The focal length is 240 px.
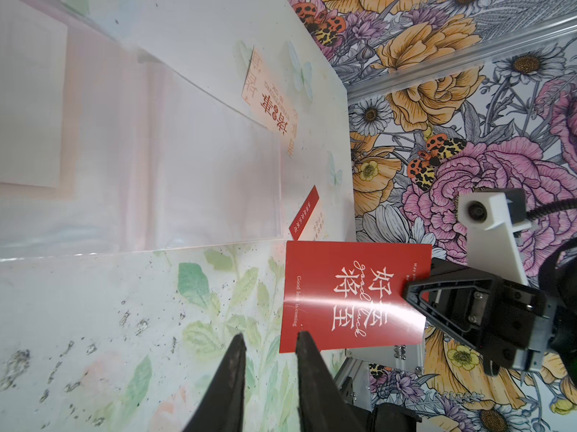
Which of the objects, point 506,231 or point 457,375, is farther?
point 457,375

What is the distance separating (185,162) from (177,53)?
0.105 meters

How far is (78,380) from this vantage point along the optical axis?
5.95 inches

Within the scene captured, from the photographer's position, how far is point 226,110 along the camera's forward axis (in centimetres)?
26.5

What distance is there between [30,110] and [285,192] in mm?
306

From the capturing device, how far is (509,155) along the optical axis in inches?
25.13

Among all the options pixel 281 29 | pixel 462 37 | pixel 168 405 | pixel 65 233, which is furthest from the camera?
pixel 462 37

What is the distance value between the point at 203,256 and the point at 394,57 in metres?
0.709

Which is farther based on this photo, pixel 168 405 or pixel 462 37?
pixel 462 37

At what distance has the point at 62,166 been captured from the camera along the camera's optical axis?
5.37 inches

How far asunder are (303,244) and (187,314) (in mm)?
125

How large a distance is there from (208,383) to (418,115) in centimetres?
79.9

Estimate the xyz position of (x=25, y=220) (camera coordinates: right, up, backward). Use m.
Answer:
(-0.141, -0.002, -0.123)

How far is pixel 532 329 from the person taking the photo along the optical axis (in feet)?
0.698

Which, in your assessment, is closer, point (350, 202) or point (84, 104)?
point (84, 104)

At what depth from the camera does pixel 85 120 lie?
0.484 ft

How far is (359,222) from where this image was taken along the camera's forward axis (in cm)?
81.7

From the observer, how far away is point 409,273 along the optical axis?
23.6 cm

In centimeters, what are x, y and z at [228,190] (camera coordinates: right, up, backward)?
(-6.6, 2.7, -26.5)

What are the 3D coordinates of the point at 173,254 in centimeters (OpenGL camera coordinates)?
(-10.3, -3.2, -21.5)

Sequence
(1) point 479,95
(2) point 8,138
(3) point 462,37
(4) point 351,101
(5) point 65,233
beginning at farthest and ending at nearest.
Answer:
(4) point 351,101
(1) point 479,95
(3) point 462,37
(5) point 65,233
(2) point 8,138

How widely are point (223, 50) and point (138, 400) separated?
1.110ft

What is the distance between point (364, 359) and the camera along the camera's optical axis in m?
0.590
